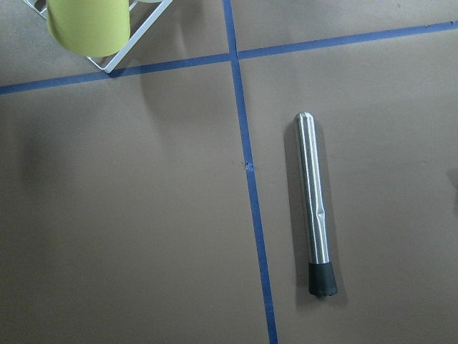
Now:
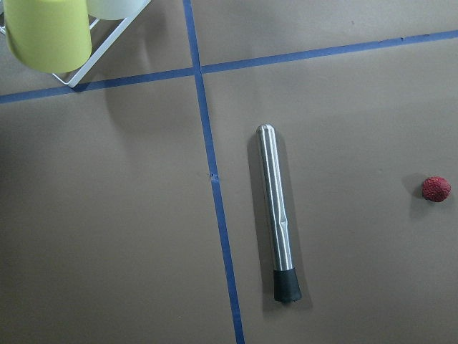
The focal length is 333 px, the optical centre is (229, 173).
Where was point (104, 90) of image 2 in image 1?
[139, 76]
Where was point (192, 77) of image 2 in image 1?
[229, 62]
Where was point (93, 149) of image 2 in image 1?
[128, 135]
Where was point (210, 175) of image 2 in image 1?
[245, 164]
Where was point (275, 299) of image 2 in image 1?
[310, 292]
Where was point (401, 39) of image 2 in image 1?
[451, 23]
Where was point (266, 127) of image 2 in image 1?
[305, 115]
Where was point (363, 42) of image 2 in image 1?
[409, 26]
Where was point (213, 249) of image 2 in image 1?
[247, 240]
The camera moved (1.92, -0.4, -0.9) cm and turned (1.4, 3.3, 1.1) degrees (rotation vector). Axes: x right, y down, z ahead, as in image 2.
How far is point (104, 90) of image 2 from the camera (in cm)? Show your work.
Match in image 1: (139, 76)
Lens distortion: small
With the camera's turn undone = (139, 76) rotated by (-1.4, -3.3, -1.1) degrees = (117, 85)
Parallax in x = 117 - 104 = 13 px
Pixels from centre = 117 - 229 = -112 px
Depth = (focal length · move right - pixels from centre · move ahead) / parallax = (333 · 1.92 - (-112) · (-0.9)) / 13 = (639.36 - 100.8) / 13 = 538.56 / 13 = 41.4 cm
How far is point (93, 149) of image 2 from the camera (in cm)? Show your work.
Match in image 1: (128, 135)
Lens distortion: small
With the camera's turn undone = (128, 135) rotated by (-1.4, -3.3, -1.1) degrees = (106, 145)
Parallax in x = 106 - 93 = 13 px
Pixels from centre = 106 - 229 = -123 px
Depth = (focal length · move right - pixels from centre · move ahead) / parallax = (333 · 1.92 - (-123) · (-0.9)) / 13 = (639.36 - 110.7) / 13 = 528.66 / 13 = 40.7 cm
